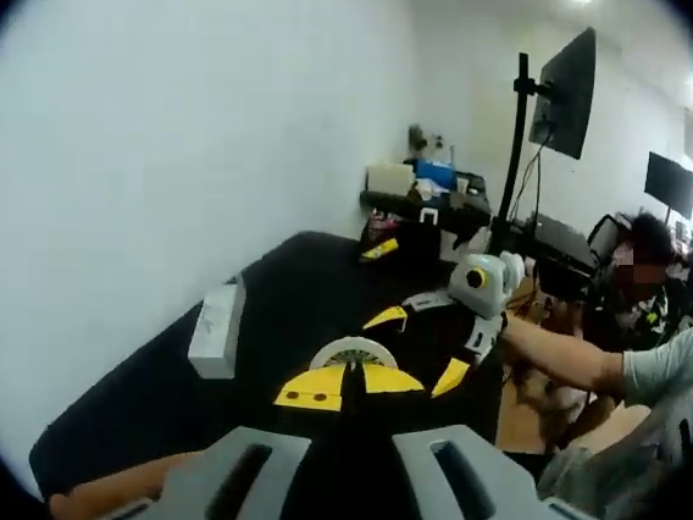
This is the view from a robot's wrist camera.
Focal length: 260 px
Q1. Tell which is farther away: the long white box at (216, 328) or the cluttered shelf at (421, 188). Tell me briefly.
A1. The more distant is the cluttered shelf.

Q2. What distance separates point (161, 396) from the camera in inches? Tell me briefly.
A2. Somewhere near 12.9 in.

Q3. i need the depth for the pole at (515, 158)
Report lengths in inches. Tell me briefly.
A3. About 26.3 in.

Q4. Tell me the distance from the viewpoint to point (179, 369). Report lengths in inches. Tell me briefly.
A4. The camera is 15.3 in from point (179, 369).

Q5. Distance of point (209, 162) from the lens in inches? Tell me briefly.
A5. Maybe 19.7 in.

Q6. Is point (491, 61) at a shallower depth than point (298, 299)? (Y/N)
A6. N.

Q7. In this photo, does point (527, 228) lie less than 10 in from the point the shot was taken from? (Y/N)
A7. N.

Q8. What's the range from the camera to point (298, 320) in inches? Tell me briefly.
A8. 20.9 in.

